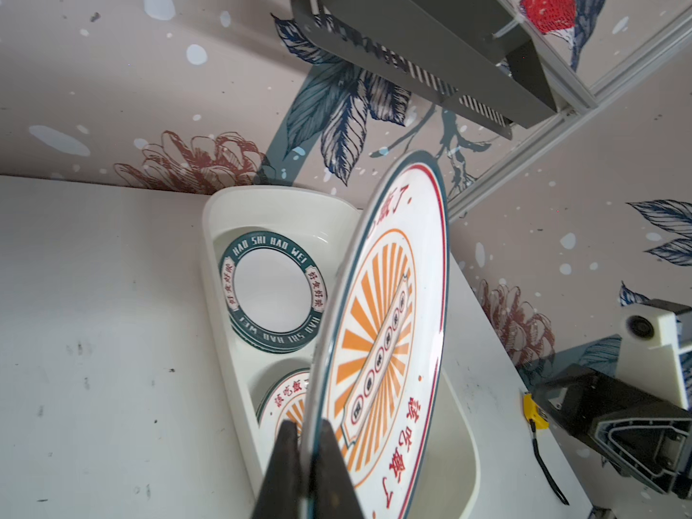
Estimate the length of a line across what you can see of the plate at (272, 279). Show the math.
Actual size ~ 18.4 cm
Edge pixels: (257, 230), (291, 352)
Size in the image = sqrt((291 - 257)**2 + (352 - 230)**2) = 127 px
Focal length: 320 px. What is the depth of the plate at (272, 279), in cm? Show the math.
Distance from the camera = focal length * actual size / size in the image = 320 * 18.4 / 127 = 46.4 cm
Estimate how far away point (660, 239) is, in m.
0.63
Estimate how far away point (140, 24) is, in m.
0.34
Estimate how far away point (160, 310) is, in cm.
40.8
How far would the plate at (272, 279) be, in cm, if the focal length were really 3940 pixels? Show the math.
Distance from the camera = focal length * actual size / size in the image = 3940 * 18.4 / 127 = 570.8 cm
